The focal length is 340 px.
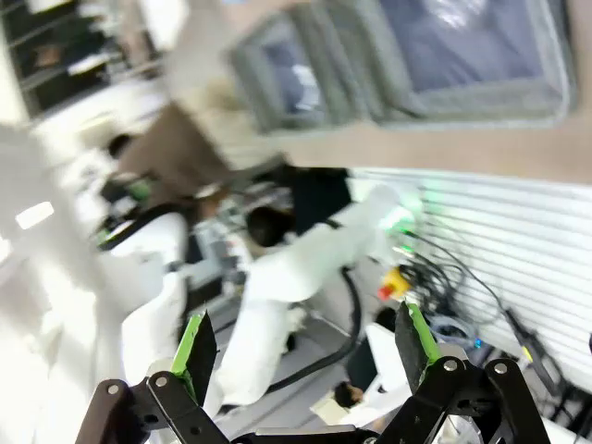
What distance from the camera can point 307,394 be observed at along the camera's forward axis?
12.059ft

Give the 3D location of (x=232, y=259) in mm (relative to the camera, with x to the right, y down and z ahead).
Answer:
(-467, 211, 2484)

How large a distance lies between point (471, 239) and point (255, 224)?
4.100 feet

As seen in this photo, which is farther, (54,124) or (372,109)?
(54,124)

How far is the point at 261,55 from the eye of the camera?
27.08 inches

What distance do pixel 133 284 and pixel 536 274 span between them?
19.310 ft

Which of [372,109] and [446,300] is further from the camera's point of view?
[446,300]

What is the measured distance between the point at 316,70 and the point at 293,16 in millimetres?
96

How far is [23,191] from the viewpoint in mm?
3224

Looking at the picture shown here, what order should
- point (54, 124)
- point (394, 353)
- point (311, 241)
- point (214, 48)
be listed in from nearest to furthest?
point (311, 241) < point (394, 353) < point (214, 48) < point (54, 124)

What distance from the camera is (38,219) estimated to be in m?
3.404

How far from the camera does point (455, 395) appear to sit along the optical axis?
8.3 centimetres

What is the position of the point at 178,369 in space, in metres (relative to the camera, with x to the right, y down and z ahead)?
(-0.040, 0.047, 0.104)

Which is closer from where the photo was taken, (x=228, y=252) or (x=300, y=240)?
(x=300, y=240)

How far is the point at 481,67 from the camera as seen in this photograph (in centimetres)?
32.5

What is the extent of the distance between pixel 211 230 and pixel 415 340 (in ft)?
8.928

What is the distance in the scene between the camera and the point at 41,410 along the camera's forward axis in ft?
5.197

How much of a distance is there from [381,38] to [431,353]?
0.450m

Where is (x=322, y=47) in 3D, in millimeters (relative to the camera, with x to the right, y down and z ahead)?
(43, -291, 481)

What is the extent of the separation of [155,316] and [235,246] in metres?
1.694

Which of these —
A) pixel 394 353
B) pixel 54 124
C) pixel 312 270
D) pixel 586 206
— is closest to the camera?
pixel 586 206

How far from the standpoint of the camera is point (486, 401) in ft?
0.270

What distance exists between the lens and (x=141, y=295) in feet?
17.879
